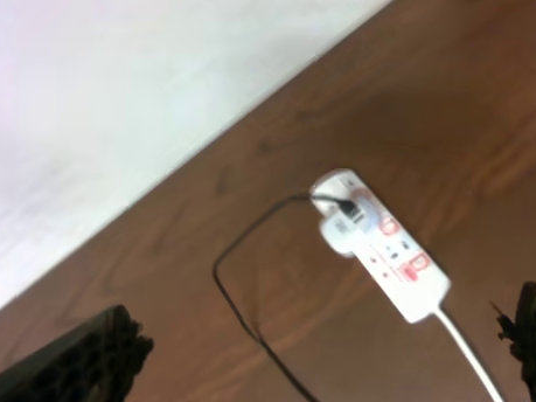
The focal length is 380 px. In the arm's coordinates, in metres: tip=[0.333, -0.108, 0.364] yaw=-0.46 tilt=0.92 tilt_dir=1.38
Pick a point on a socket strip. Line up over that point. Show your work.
Socket strip: at (383, 249)
Spot straight below the gripper: (423, 363)
Offset right in the image ≈ -0.031 m
Offset up in the image ≈ 0.123 m
Image right, in the arm's axes = (cos(yaw), sin(yaw)) = (cos(-0.46), sin(-0.46)) = (0.896, -0.444)
Image up, in the arm's axes = (-sin(yaw), cos(yaw)) = (0.444, 0.896)
Move = offset right · image right + offset up · image up = -0.031 · (0.896, -0.444) + 0.123 · (0.444, 0.896) = (0.027, 0.124) m
Target = tip + move = (0.333, -0.108) + (0.027, 0.124) = (0.360, 0.016) m
Length of the move = √(0.027² + 0.124²) = 0.127 m
Lined up to begin with (within 0.02 m)? 0.127 ≥ 0.02, so no
